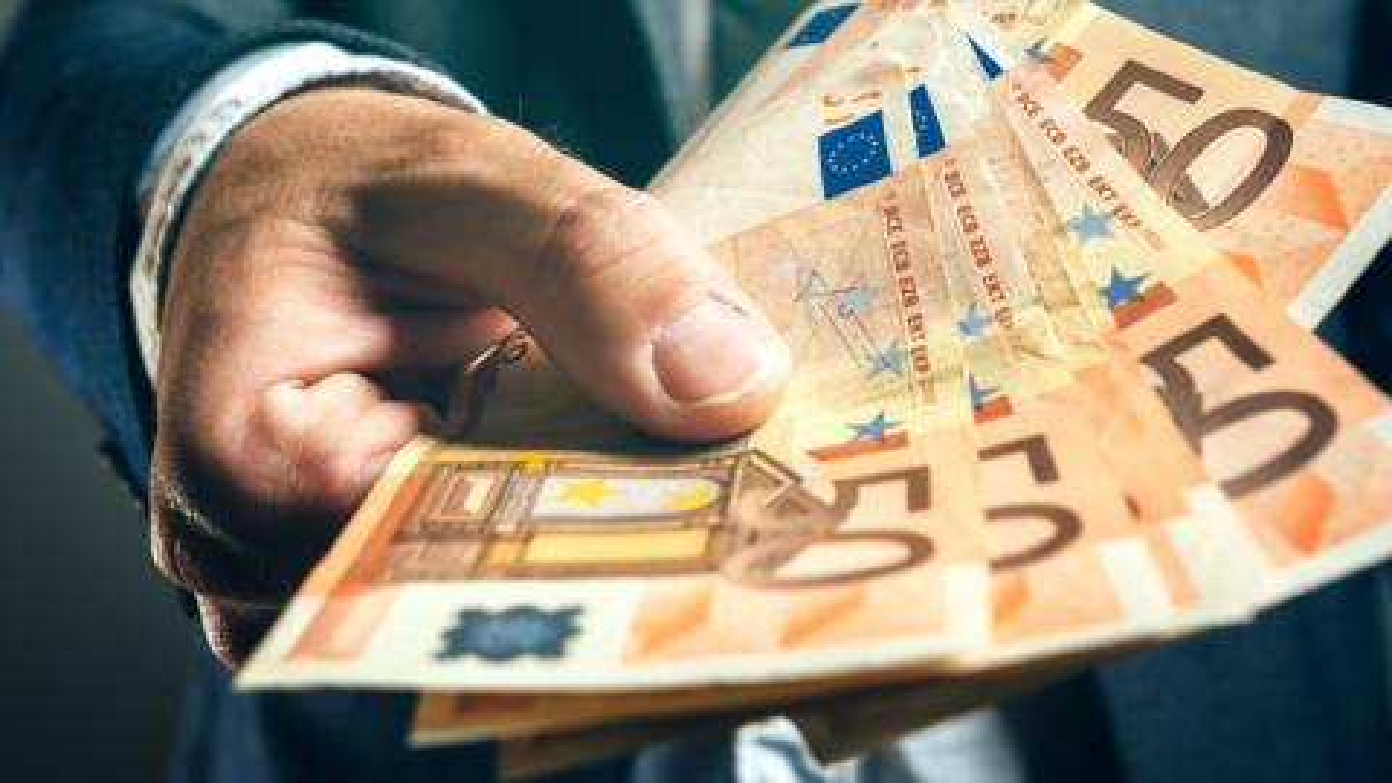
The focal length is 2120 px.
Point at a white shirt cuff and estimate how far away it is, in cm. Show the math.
Location: (224, 123)
Opposite edges: (131, 271), (352, 53)
Size in the image = sqrt((352 - 131)^2 + (271 - 53)^2) = 310 px
Actual size: about 5.9 cm
Distance = focal length * actual size / size in the image = 2120 * 5.9 / 310 = 40.3 cm
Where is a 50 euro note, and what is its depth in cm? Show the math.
Location: (680, 526)
Opposite edges: (239, 677), (964, 404)
Size in the image = sqrt((964 - 239)^2 + (677 - 404)^2) = 775 px
Actual size: about 11.6 cm
Distance = focal length * actual size / size in the image = 2120 * 11.6 / 775 = 31.7 cm
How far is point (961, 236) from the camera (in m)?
0.361
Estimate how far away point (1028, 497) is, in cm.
31.5
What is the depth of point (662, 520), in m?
0.322
